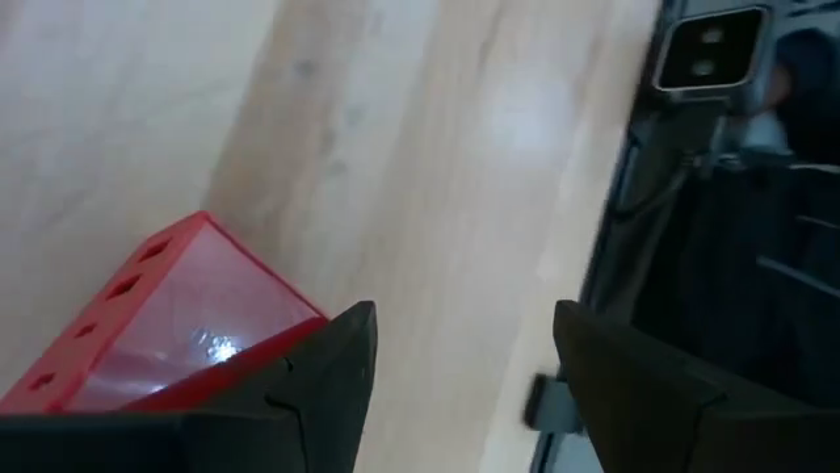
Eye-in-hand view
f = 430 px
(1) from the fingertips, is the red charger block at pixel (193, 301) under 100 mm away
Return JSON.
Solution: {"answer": true}
